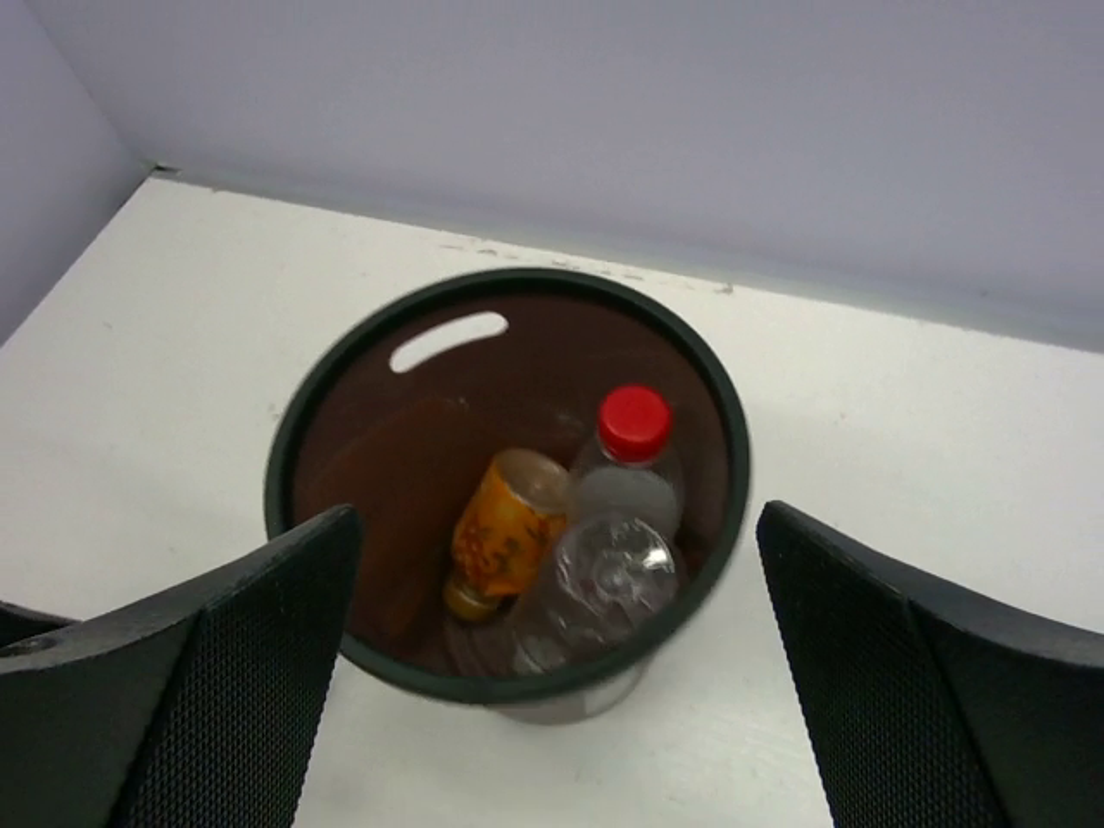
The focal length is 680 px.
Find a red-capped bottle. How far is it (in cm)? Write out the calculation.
Pixel: (632, 452)
Endpoints: (622, 513), (645, 387)
Size in the image = sqrt((645 - 622)^2 + (513 - 387)^2) = 128 px
True size ≈ 5.7 cm
Distance = focal length * true size / size in the image = 680 * 5.7 / 128 = 30.3 cm
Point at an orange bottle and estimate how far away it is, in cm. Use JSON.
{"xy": [502, 533], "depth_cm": 39.7}
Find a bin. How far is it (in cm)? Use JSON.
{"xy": [518, 278], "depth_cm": 31.8}
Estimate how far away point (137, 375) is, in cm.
61.6
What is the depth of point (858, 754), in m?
0.100
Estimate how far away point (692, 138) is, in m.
0.545
